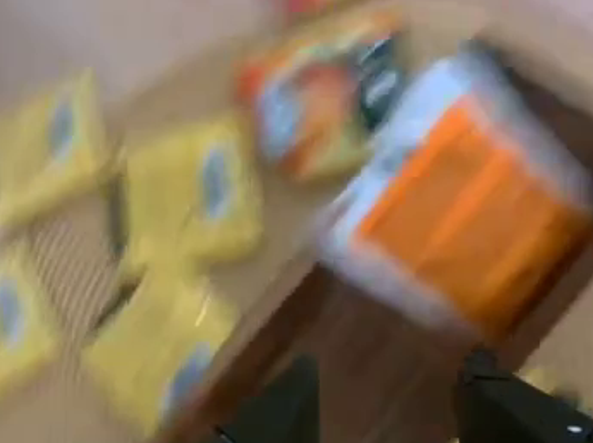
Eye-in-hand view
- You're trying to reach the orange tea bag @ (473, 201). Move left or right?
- Right.
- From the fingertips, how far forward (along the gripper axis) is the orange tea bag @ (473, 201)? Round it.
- 4 inches.
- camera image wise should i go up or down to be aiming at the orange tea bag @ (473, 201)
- Up.
